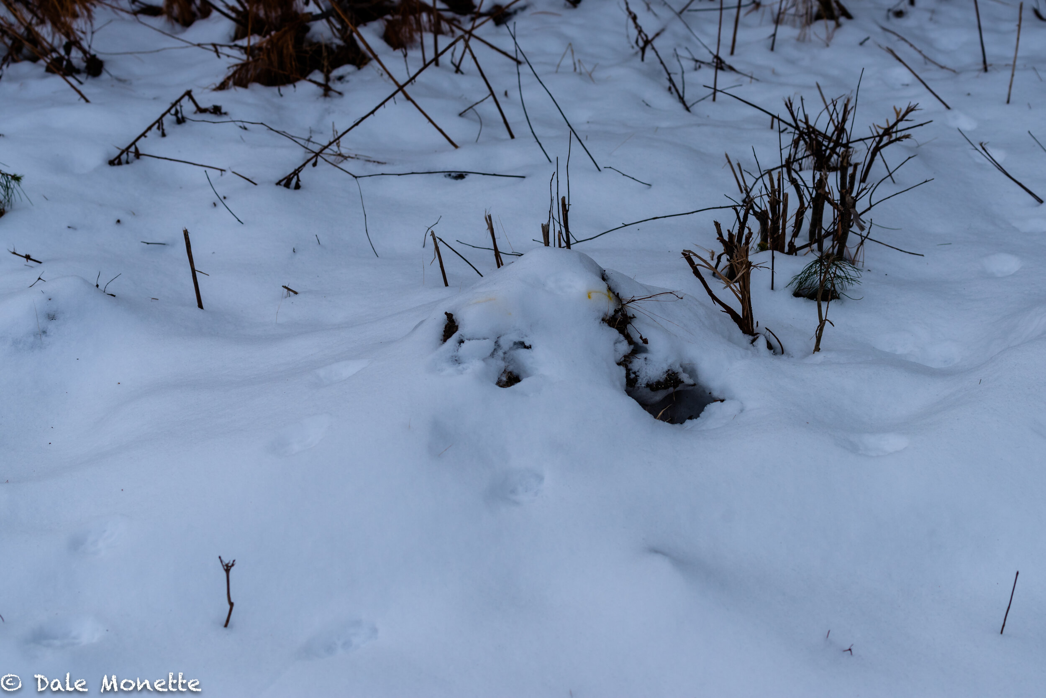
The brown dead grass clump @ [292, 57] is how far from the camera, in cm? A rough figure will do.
243 cm
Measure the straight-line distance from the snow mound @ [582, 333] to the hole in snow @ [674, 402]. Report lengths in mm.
189 mm
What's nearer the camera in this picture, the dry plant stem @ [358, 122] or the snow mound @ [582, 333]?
the snow mound
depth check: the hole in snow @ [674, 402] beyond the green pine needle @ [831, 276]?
nope
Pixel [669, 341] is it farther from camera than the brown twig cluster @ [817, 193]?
nope
